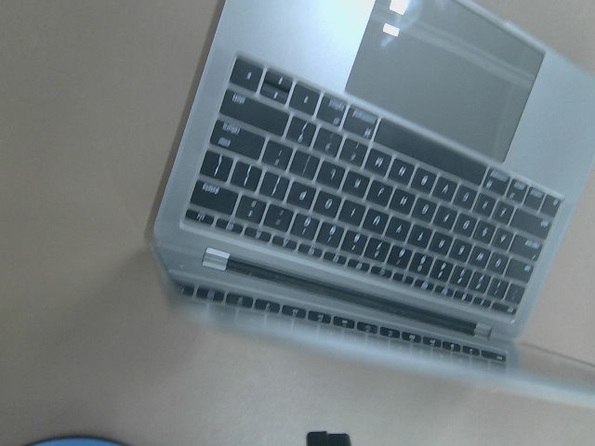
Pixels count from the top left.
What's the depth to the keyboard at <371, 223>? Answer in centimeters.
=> It's 31.0 cm away.
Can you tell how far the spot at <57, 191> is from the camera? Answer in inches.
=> The spot at <57, 191> sits about 9.9 in away.
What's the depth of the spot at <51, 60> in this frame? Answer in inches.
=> That's 9.3 in.
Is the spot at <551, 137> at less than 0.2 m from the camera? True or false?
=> false
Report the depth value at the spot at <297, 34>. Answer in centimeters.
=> It's roughly 26.3 cm from the lens.
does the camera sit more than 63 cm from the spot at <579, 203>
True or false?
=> false
